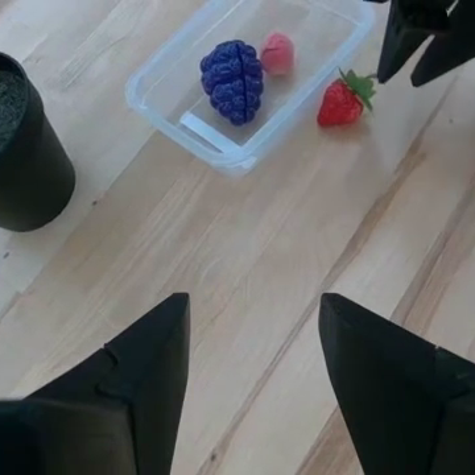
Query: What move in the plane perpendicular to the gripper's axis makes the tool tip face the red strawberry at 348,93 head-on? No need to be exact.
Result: Right 8 centimetres, up 5 centimetres.
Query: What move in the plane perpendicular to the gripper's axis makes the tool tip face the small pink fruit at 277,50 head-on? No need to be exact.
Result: Right 4 centimetres, up 8 centimetres.
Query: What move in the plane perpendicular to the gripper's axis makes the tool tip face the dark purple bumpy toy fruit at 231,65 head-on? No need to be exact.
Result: Left 0 centimetres, up 7 centimetres.
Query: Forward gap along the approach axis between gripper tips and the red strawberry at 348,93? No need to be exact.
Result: Approximately 23 centimetres.
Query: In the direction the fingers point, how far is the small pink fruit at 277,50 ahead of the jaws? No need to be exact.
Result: Approximately 28 centimetres.
